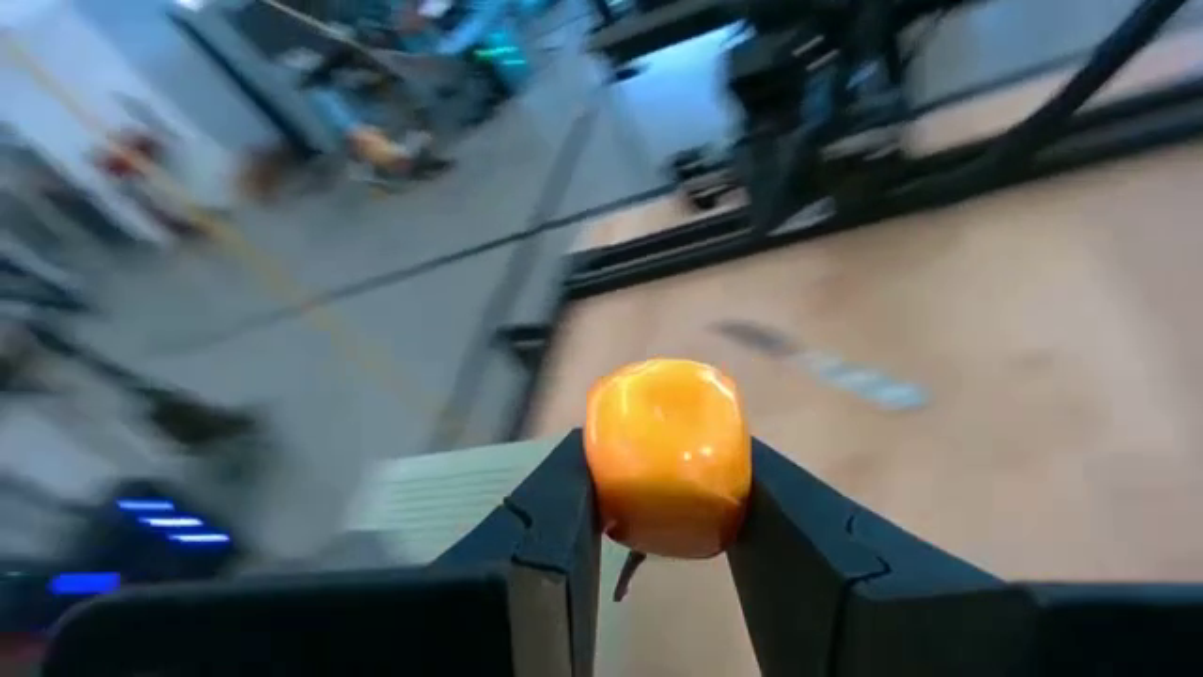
[request] Planning a pinch grasp on the small orange toy fruit at (666, 429): how wide is it? A rough figure will do.
[reply] Around 0.02 m, I'd say.
[request] What distance separates the small orange toy fruit at (666, 429) from the camera? A rough figure will do.
[reply] About 0.09 m from the camera.
